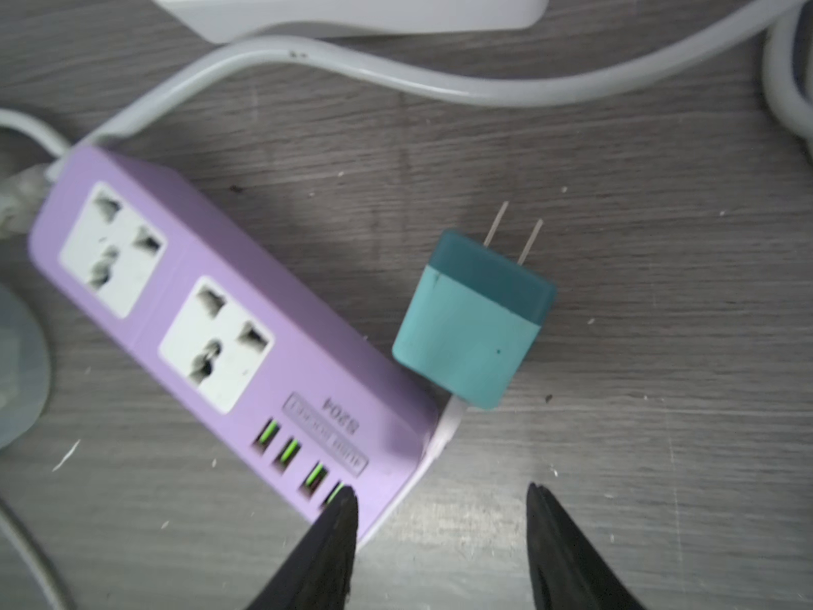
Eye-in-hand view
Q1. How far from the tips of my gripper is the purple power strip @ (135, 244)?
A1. around 13.4 cm

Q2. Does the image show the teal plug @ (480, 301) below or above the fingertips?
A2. above

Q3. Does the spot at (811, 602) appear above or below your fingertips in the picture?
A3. below

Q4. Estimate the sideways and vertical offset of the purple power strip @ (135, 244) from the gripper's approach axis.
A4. 11.1 cm to the left, 5.3 cm up

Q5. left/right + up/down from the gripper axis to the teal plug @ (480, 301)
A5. 0.9 cm to the right, 4.3 cm up

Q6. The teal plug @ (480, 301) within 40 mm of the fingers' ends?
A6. no

